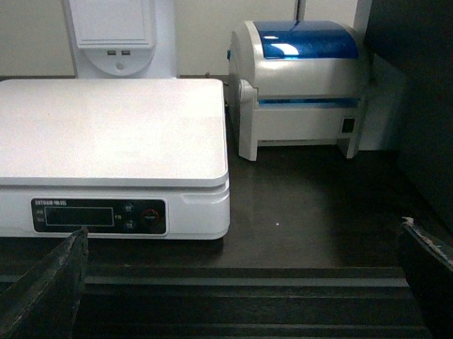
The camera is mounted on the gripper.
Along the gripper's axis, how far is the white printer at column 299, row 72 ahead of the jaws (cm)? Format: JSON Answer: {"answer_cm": 39.7}
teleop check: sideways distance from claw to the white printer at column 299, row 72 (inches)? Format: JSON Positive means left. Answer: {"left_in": -4.2}
